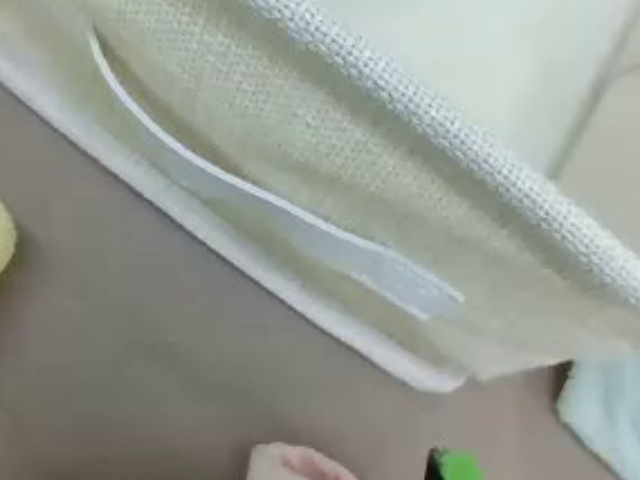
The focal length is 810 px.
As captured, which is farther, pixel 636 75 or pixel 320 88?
pixel 636 75

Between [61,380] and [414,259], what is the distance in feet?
0.404

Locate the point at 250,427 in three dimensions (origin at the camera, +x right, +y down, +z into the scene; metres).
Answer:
(-0.021, 0.059, 0.253)

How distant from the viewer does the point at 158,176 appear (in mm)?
239

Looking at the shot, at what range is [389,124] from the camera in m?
0.134

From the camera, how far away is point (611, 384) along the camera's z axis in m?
0.265

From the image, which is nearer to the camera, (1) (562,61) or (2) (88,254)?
(2) (88,254)

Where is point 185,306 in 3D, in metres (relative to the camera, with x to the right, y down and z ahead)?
(-0.042, 0.021, 0.254)

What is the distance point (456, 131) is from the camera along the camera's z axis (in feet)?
0.421

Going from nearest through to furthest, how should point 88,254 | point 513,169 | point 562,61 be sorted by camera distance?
point 513,169 < point 88,254 < point 562,61

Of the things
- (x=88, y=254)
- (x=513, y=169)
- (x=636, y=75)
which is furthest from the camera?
(x=636, y=75)

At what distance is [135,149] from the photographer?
0.743ft

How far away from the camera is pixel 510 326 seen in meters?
0.187

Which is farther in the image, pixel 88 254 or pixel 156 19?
pixel 88 254

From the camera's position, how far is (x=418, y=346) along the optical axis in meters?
0.245

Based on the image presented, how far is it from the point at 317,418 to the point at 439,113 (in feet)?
0.506

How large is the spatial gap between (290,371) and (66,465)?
7.7cm

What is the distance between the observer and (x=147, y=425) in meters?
0.244

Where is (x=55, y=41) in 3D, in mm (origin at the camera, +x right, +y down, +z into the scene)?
(-66, -51, 196)

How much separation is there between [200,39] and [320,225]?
55mm

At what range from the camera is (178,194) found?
24.1cm

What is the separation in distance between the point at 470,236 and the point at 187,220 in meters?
0.120

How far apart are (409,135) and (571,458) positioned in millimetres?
197
